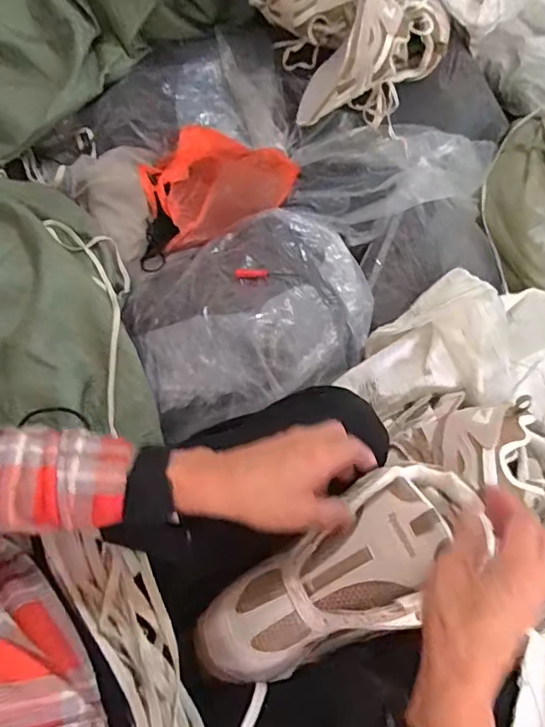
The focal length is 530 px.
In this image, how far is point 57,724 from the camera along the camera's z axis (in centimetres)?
28.2

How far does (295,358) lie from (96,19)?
0.81 metres

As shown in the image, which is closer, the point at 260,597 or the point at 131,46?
the point at 260,597

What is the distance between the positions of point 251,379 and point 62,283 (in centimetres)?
29.5

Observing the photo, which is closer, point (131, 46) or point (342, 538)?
point (342, 538)

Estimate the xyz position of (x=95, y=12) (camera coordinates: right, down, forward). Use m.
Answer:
(-0.351, -0.688, 1.017)

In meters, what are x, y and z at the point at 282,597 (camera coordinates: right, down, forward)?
(0.006, 0.183, 0.418)

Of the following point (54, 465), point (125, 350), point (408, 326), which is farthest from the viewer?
point (408, 326)

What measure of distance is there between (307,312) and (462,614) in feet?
1.72

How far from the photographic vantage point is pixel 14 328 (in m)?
0.73

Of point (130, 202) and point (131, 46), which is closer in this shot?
point (130, 202)

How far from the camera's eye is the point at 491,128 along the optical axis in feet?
3.41

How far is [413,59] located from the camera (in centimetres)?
96.3

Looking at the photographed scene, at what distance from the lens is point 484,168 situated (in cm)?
99.6

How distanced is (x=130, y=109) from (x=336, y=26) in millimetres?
396

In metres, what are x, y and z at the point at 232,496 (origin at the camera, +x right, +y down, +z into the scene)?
(-0.029, 0.090, 0.364)

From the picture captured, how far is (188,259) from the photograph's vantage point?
0.85 meters

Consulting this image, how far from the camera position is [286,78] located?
98.4 centimetres

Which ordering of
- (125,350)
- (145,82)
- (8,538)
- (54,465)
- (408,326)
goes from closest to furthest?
(54,465), (8,538), (125,350), (408,326), (145,82)

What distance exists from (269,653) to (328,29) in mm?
926

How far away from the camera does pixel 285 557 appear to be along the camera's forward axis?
440 mm

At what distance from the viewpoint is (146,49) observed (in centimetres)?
101.9

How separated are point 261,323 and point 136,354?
176 mm
